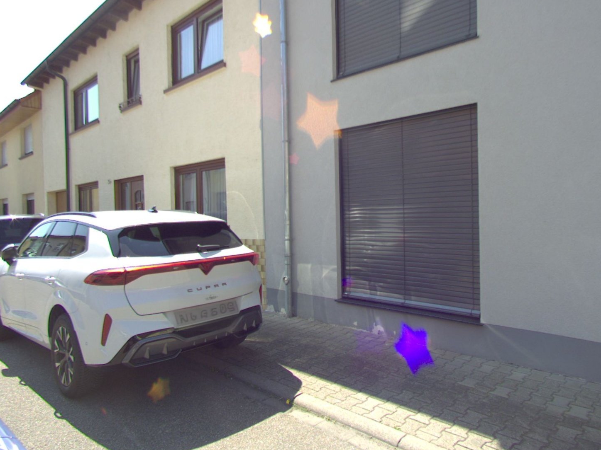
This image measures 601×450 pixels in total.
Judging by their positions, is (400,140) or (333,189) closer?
(400,140)

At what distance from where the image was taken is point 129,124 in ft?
32.7

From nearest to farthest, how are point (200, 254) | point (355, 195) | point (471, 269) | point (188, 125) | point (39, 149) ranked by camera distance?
point (200, 254) < point (471, 269) < point (355, 195) < point (188, 125) < point (39, 149)

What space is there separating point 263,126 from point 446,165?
10.1ft

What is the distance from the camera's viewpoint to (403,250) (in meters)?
4.88

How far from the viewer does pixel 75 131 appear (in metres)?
13.1

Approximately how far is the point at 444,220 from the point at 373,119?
4.85ft

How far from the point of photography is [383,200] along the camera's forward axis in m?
5.11

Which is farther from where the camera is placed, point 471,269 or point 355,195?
point 355,195

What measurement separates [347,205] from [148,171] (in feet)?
18.5

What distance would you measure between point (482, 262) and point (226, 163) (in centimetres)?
452

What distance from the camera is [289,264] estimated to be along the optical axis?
5.99 meters

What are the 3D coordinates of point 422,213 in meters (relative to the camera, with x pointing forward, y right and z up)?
(4.69, 1.41, 0.13)

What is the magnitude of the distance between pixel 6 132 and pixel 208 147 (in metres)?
16.1

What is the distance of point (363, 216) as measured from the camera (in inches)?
209

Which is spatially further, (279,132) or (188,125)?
(188,125)

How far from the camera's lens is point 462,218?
172 inches

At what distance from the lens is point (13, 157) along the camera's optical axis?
18677 mm

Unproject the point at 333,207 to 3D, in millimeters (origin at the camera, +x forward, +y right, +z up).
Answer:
(5495, 452, 222)

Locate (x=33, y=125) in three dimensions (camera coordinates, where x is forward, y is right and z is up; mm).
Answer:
(16218, -10197, 3707)

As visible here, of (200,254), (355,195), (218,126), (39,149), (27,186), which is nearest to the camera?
(200,254)

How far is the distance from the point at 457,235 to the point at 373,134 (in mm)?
1625

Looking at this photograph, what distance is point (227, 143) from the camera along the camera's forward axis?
23.4ft
